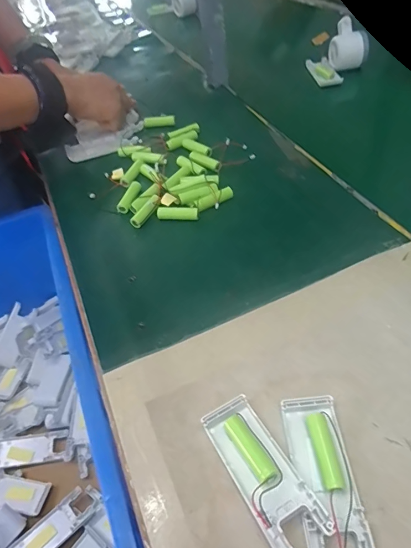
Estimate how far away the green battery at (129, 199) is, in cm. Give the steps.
Opposite edges: (138, 181), (120, 213)
Actual span ≈ 4.5 cm
Span in the image = sqrt((138 - 120)^2 + (213 - 181)^2) = 37 px
Focal length ≈ 380 px
Distance from the camera = focal length * actual span / span in the image = 380 * 4.5 / 37 = 46.2 cm
